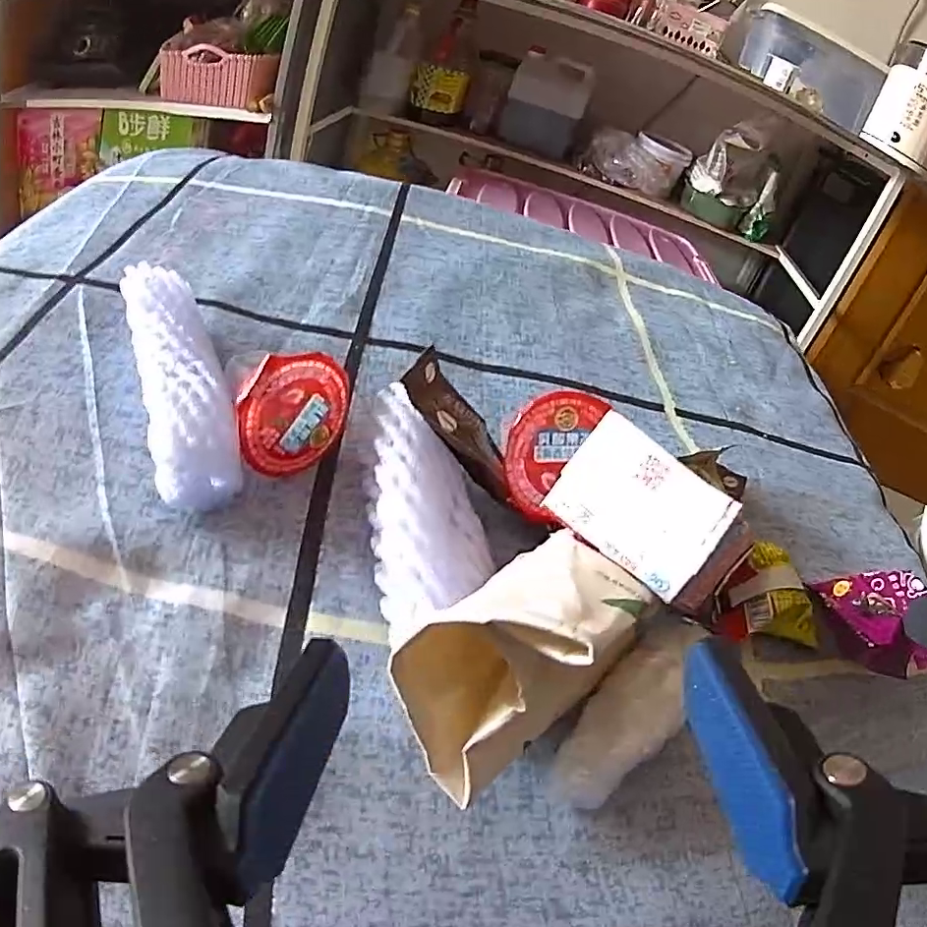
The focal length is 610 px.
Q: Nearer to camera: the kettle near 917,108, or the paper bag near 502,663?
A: The paper bag.
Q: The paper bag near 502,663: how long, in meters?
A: About 0.07 meters.
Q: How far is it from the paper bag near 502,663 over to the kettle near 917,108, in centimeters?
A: About 110 centimeters.
